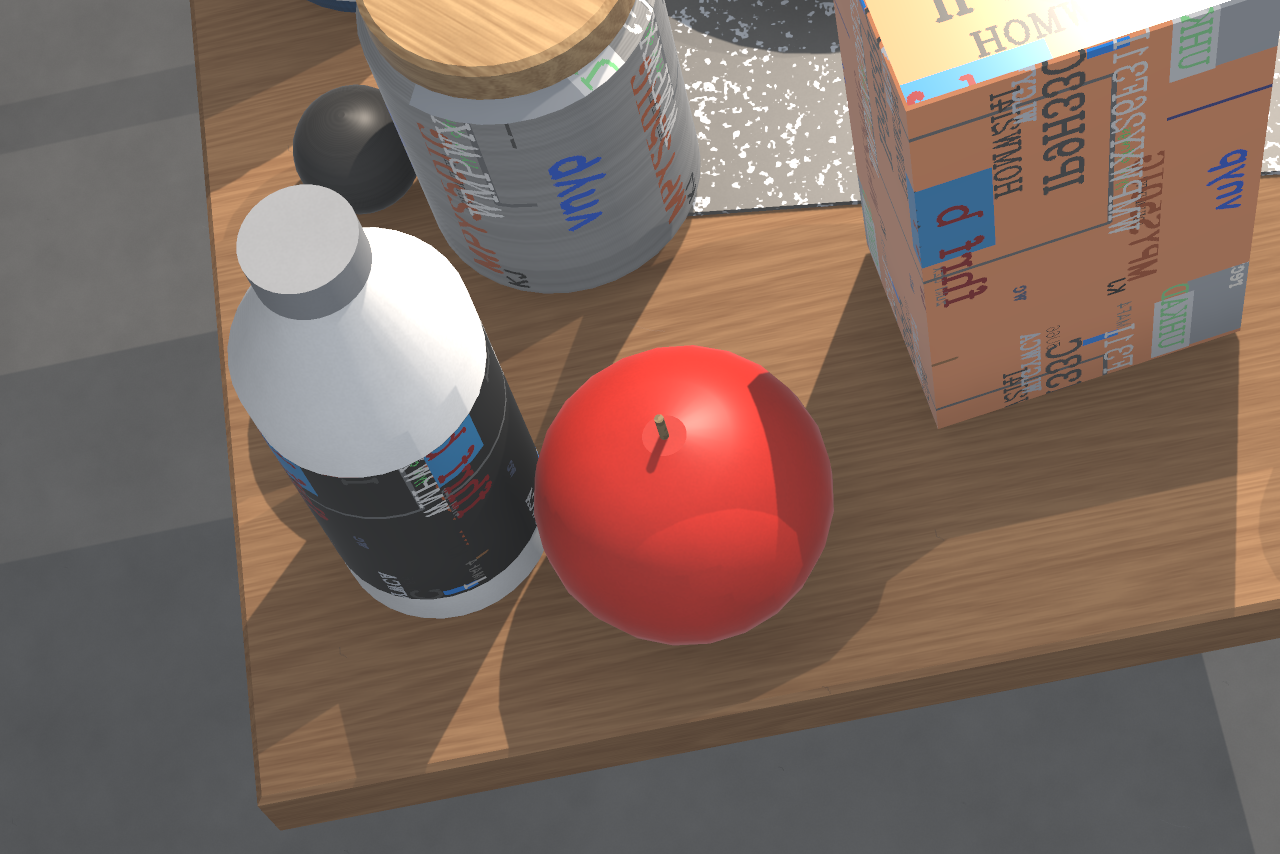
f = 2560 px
[request] whether the bottle @ x=384, y=404 is farther from the viewer than point x=874, y=296
Return a boolean.
[reply] False
[request] whether point x=312, y=233 is farther from the viewer than point x=814, y=118
Return a boolean.
[reply] False
[request] whether the ball @ x=353, y=149 is farther from the viewer than point x=874, y=798
Return a boolean.
[reply] False
[request] please estimate depth for point x=646, y=528
Measure in mm.
[reply] The depth is 668mm.
[request] Work out how far point x=449, y=496 is from the camera's viewpoint. Measure in mm.
[reply] It's about 677mm away.
[request] Estimate the real-world distance between the ball @ x=353, y=149 and the bottle @ x=384, y=404. Measure in mm.
[reply] About 161mm, straight-line.
[request] what is distance of point x=497, y=706 to the camera
Measure in mm.
[reply] Maybe 727mm.
